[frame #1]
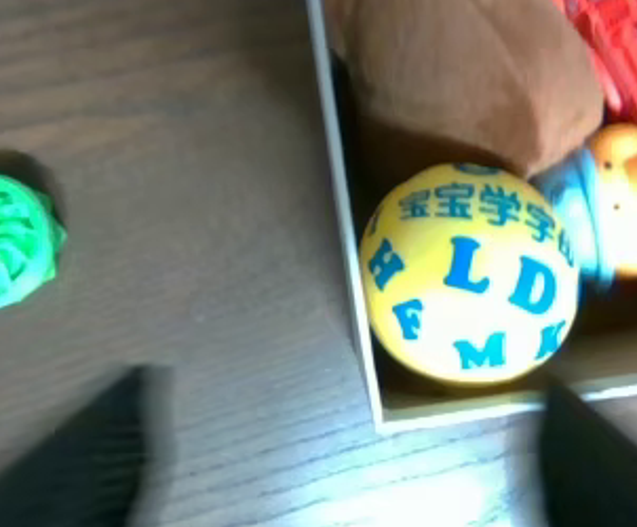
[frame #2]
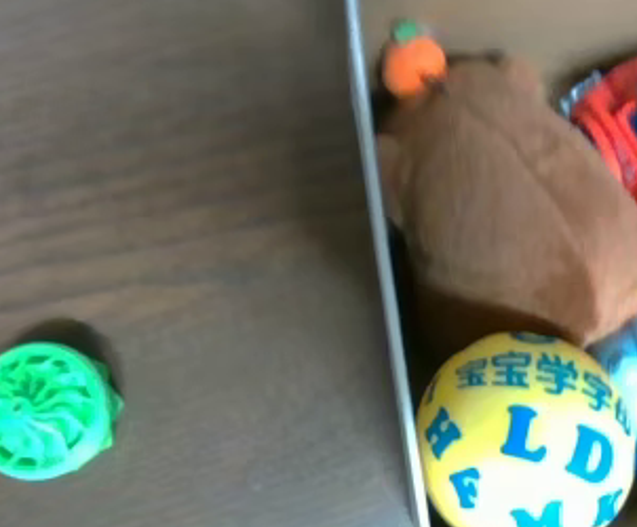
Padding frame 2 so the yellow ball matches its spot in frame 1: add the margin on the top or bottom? bottom
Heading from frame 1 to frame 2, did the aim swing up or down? up
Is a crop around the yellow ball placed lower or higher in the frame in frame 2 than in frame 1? lower
